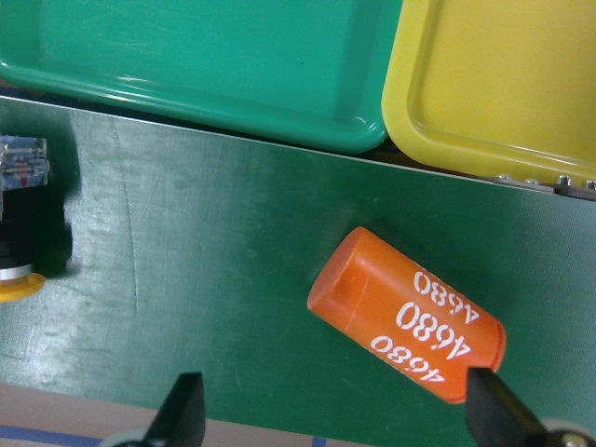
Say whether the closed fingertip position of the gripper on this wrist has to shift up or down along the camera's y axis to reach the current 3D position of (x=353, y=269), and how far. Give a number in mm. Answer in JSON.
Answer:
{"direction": "up", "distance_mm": 38}

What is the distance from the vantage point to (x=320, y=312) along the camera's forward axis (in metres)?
0.194

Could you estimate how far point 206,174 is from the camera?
0.215 metres

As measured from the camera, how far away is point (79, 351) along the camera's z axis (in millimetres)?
226

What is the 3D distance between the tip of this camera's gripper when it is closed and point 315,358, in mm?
67

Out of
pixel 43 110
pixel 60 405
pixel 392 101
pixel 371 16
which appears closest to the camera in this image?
pixel 43 110

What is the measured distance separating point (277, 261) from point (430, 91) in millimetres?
150

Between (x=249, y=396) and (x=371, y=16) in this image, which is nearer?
(x=249, y=396)

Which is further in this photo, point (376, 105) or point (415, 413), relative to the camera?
point (376, 105)

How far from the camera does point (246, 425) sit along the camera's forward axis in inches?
9.03

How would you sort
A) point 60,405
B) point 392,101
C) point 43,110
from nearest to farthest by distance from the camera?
point 43,110 < point 392,101 < point 60,405

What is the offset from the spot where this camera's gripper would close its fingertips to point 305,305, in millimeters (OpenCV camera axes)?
(-9, -15, 62)

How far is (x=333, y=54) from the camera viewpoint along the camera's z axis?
0.273 m

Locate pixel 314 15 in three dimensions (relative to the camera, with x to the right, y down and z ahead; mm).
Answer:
(9, -130, 270)

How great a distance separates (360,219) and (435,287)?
0.049 meters

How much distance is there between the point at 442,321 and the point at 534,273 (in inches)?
2.69

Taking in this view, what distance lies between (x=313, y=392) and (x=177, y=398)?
116 mm

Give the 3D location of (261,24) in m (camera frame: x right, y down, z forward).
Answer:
(-0.024, -0.125, 0.271)

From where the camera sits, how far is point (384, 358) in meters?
0.196

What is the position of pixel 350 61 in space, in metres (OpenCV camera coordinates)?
(0.032, -0.102, 0.273)

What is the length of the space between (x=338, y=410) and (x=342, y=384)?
0.048 ft

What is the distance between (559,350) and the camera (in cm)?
22.4

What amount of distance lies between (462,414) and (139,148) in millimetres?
215

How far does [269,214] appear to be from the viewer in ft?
0.712

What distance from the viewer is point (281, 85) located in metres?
0.276

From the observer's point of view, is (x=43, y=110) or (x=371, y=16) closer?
(x=43, y=110)

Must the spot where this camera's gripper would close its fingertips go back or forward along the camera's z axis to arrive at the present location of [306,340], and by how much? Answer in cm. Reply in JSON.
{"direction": "forward", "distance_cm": 6.4}
